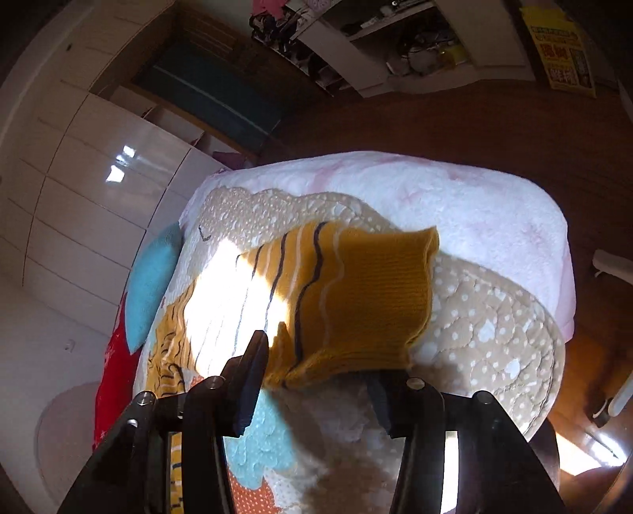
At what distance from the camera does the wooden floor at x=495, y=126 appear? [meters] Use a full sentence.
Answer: Relative to the camera, the wooden floor at x=495, y=126 sits at a depth of 0.605 meters.
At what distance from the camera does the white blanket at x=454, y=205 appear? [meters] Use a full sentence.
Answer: Relative to the camera, the white blanket at x=454, y=205 sits at a depth of 0.127 meters.
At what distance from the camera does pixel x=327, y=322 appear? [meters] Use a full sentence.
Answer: Relative to the camera, pixel x=327, y=322 sits at a depth of 0.121 meters.
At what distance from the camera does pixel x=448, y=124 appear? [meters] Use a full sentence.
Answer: Relative to the camera, pixel x=448, y=124 sits at a depth of 0.788 meters.
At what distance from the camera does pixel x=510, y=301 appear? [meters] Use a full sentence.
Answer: Relative to the camera, pixel x=510, y=301 sits at a depth of 0.092 meters.
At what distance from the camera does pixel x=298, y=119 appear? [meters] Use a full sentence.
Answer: Relative to the camera, pixel x=298, y=119 sits at a depth of 2.247 meters.
